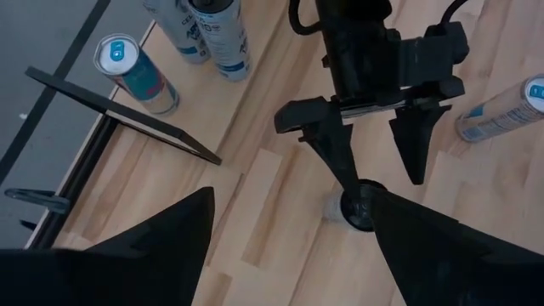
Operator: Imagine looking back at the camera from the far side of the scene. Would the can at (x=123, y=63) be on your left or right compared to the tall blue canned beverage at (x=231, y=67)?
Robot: right
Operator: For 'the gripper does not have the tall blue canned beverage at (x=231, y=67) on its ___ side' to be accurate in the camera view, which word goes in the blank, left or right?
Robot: right
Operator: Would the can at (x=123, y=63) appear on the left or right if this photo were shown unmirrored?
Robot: left
